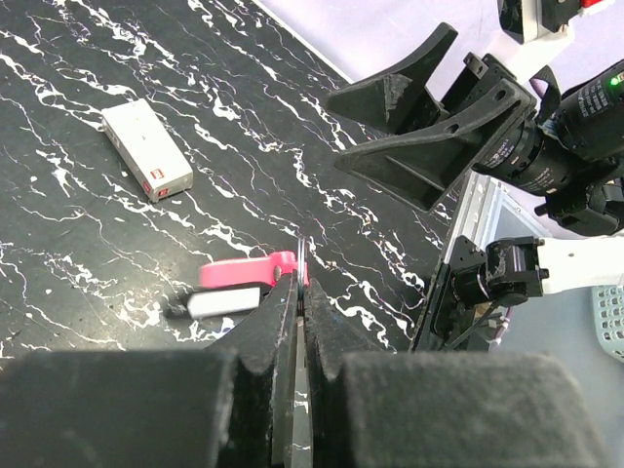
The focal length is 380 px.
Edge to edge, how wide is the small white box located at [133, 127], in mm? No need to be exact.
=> Approx. 58 mm.
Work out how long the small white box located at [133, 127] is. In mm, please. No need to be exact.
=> Approx. 119 mm.
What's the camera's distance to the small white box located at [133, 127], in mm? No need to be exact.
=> Approx. 441 mm.
